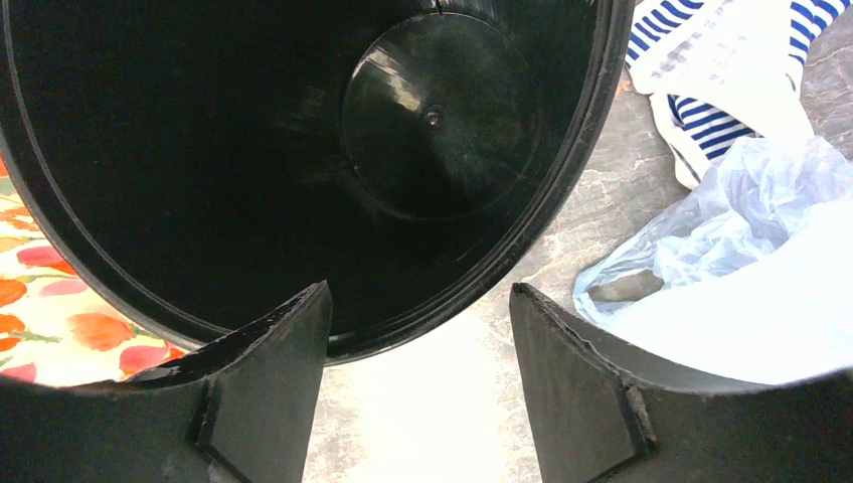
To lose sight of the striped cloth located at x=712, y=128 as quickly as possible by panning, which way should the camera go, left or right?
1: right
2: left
2
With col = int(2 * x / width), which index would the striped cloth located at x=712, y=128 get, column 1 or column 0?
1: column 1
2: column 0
1
